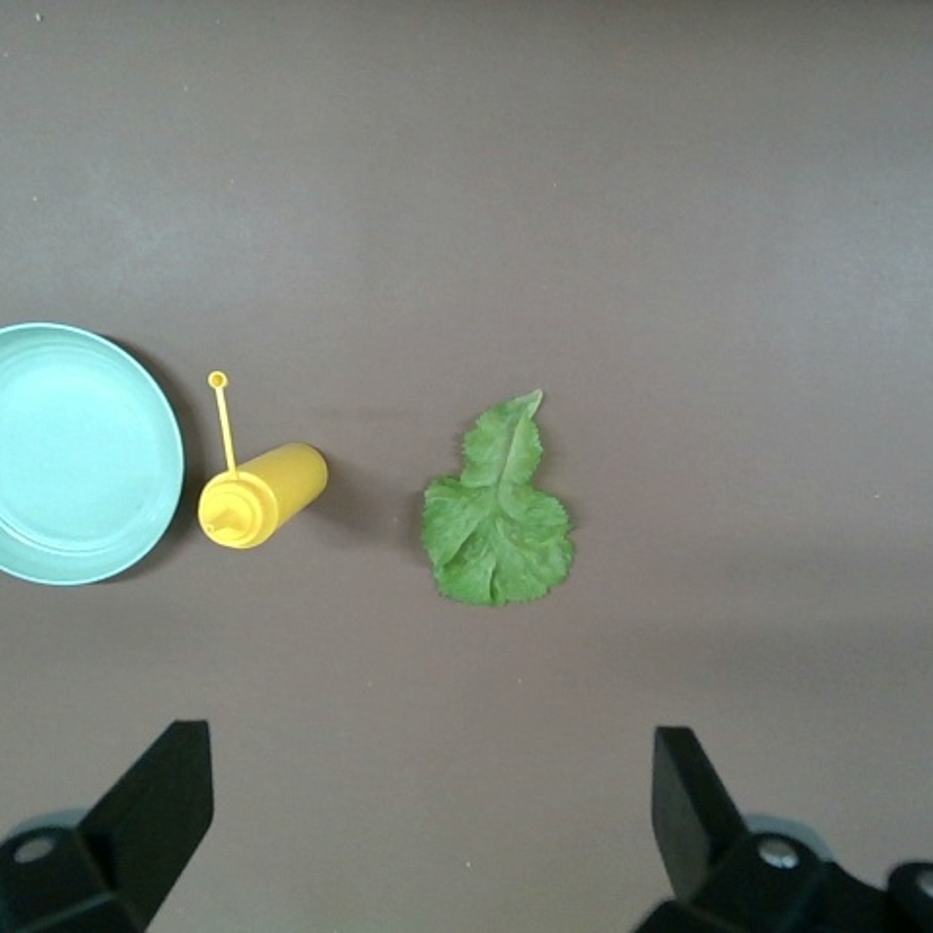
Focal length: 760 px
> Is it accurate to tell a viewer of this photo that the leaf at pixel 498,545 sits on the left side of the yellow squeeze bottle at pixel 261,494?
No.
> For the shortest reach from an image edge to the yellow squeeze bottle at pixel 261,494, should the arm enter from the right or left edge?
Left.
